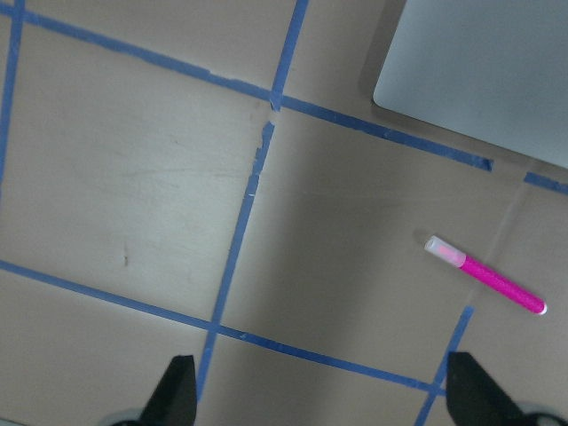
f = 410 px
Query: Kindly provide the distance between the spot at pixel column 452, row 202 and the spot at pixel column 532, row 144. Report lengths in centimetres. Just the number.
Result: 10.3
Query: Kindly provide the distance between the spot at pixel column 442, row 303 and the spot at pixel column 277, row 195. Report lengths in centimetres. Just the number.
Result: 23.3
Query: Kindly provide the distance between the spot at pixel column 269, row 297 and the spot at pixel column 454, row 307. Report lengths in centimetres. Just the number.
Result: 22.0
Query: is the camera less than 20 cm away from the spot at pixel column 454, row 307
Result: No.
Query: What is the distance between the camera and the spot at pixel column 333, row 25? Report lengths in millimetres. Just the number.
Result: 433
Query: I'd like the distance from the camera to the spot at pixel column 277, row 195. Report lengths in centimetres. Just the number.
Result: 46.4
